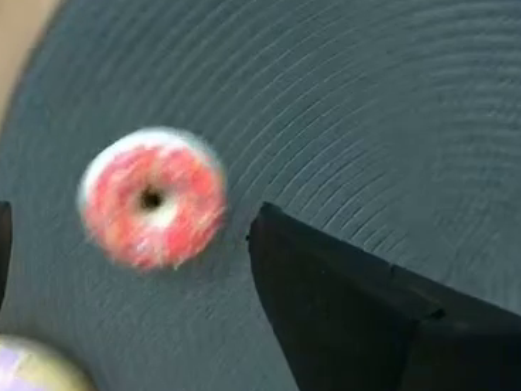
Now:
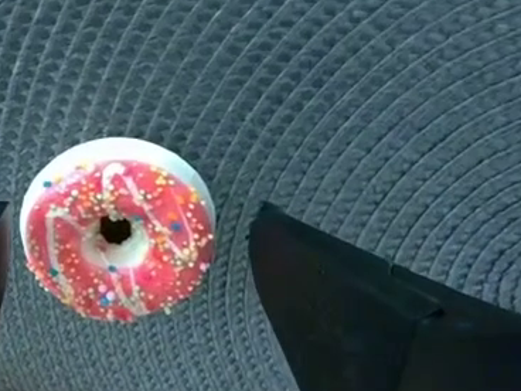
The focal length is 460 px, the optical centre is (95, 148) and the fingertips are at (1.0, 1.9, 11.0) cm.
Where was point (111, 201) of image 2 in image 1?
[155, 175]
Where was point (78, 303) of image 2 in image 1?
[116, 248]
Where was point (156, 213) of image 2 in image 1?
[186, 188]
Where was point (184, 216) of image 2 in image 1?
[206, 193]
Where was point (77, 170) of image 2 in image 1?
[136, 148]
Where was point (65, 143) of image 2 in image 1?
[127, 130]
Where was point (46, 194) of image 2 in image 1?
[111, 162]
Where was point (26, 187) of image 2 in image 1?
[94, 157]
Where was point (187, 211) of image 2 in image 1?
[209, 190]
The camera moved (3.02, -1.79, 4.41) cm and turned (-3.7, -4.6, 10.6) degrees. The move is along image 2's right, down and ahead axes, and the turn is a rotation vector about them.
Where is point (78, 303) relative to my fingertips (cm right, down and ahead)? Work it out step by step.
Same point in image 1: (116, 248)
Lens distortion: small
Corrected for the turn = (116, 248) rotated by (3.7, 4.6, -10.6) degrees = (168, 209)
Parallax in y = 209 - 303 = -94 px
Pixels from centre = 209 - 148 = 61 px
Depth = (focal length * move down - pixels from centre * move ahead) / parallax = (460 * (-1.79) - 61 * 4.41) / (-94) = (-823.4 - 269.01) / (-94) = -1092.41 / (-94) = 11.6 cm
Right of the camera = (x - centre x) * depth / focal length = (78 - 95) * 11.6 / 460 = -0.4 cm
Down from the camera = (y - centre y) * depth / focal length = (303 - 148) * 11.6 / 460 = 3.9 cm
Offset = (right, down, depth) - fingertips = (-0.4, 3.9, 11.6) - (1.0, 1.9, 11.0) = (-1.4, 2.0, 0.6) cm
Between the fingers? no
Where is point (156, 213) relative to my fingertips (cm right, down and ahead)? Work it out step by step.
Same point in image 1: (186, 188)
Lens distortion: small
Corrected for the turn = (186, 188) rotated by (3.7, 4.6, -10.6) degrees = (228, 138)
Parallax in y = 138 - 213 = -75 px
Pixels from centre = 138 - 148 = -10 px
Depth = (focal length * move down - pixels from centre * move ahead) / parallax = (460 * (-1.79) - (-10) * 4.41) / (-75) = (-823.4 - (-44.1)) / (-75) = -779.3 / (-75) = 10.4 cm
Right of the camera = (x - centre x) * depth / focal length = (156 - 95) * 10.4 / 460 = 1.4 cm
Down from the camera = (y - centre y) * depth / focal length = (213 - 148) * 10.4 / 460 = 1.5 cm
Offset = (right, down, depth) - fingertips = (1.4, 1.5, 10.4) - (1.0, 1.9, 11.0) = (0.4, -0.4, -0.6) cm
Between the fingers? yes
